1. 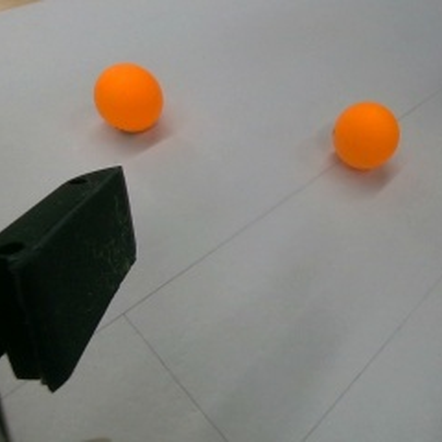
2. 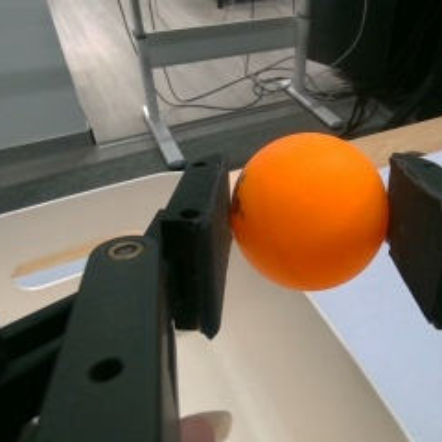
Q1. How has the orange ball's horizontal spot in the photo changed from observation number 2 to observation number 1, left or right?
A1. left

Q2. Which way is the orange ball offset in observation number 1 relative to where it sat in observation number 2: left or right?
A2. left

